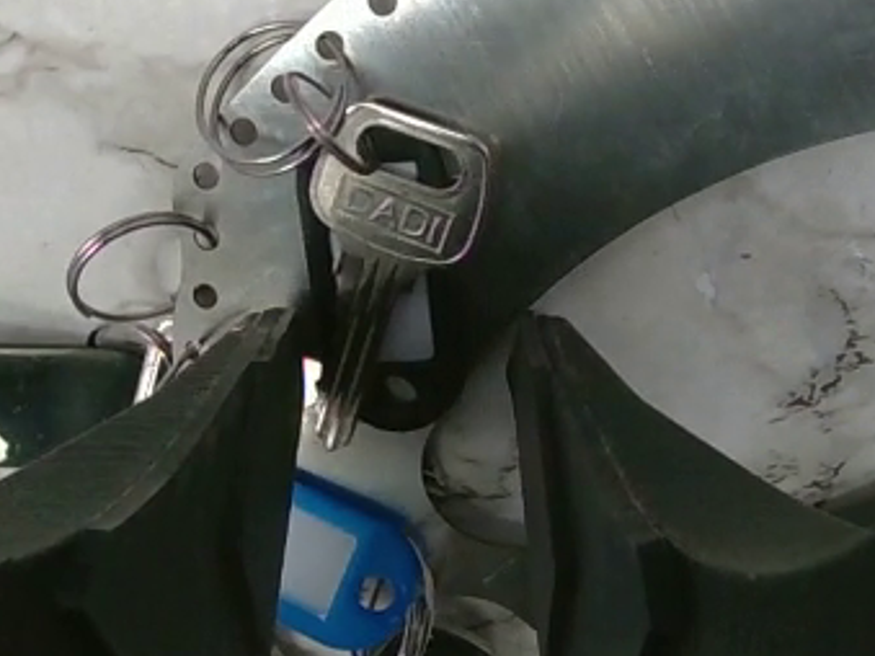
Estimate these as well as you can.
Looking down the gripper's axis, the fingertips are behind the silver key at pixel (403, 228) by 0.9 cm.
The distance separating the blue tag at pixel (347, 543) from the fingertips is 3.5 cm.
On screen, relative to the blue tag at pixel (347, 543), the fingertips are higher.
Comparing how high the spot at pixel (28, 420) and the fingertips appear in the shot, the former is lower.
